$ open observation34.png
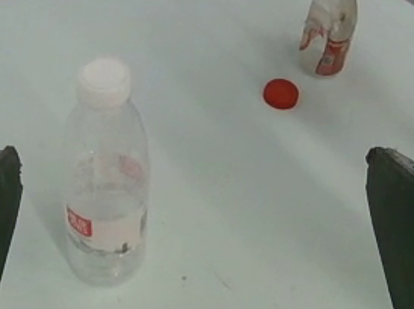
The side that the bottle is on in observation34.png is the left.
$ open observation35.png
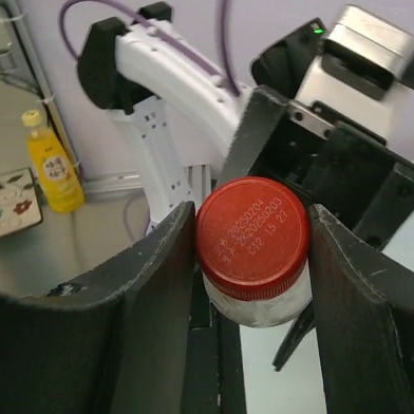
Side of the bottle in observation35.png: left.
